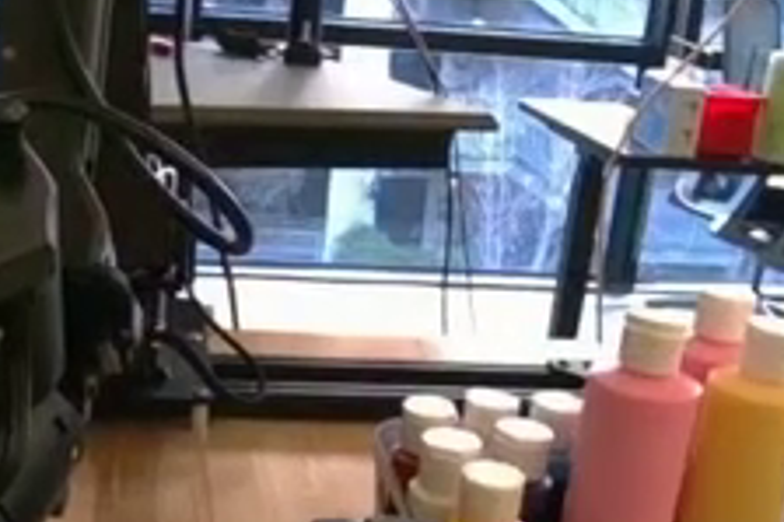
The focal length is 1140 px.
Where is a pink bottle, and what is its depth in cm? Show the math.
Position in the image: (638, 478)
Endpoints: (576, 447), (685, 472)
Span in the image = sqrt((685 - 576)^2 + (472 - 447)^2) = 112 px
Physical span ≈ 4.7 cm
Depth = focal length * physical span / span in the image = 1140 * 4.7 / 112 = 47.8 cm
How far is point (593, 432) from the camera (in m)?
0.506
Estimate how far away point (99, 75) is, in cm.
42.8
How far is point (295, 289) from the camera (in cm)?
354.4
